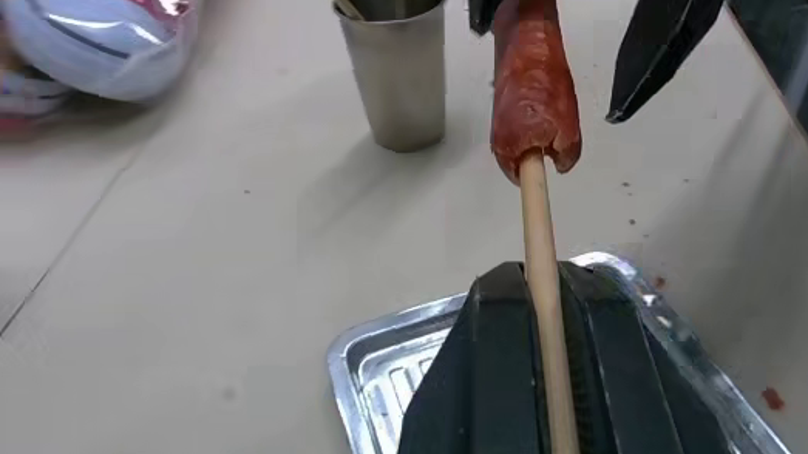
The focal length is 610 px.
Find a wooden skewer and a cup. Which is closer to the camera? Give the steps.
Wooden skewer: at (544, 321), depth ≈ 7.9 cm
Cup: at (393, 62), depth ≈ 33.0 cm
Depths: 7.9 < 33.0
Closer to the camera: wooden skewer
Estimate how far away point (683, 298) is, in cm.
27.3
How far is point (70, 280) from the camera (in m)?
0.29
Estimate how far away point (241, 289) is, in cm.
28.5
